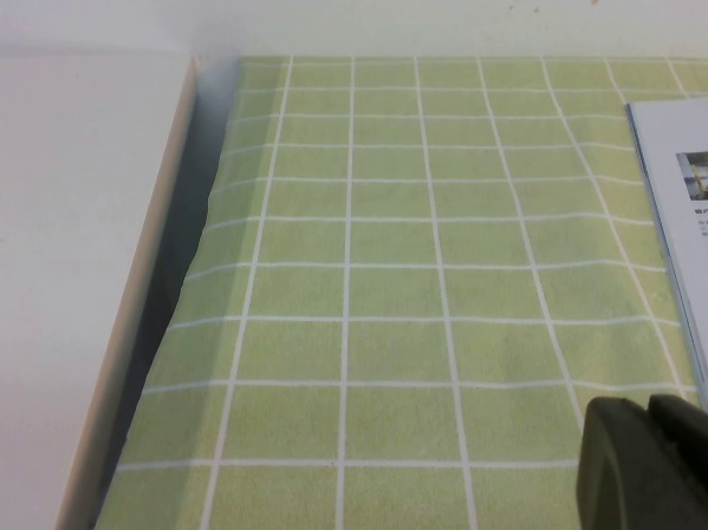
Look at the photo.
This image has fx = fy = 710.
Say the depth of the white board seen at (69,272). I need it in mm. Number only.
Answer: 375
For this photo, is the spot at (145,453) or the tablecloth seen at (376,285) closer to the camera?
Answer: spot at (145,453)
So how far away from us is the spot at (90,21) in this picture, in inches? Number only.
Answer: 22.3
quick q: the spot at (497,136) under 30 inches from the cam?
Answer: yes
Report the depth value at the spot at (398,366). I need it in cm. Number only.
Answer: 32.4
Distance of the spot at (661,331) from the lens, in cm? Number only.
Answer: 34.2
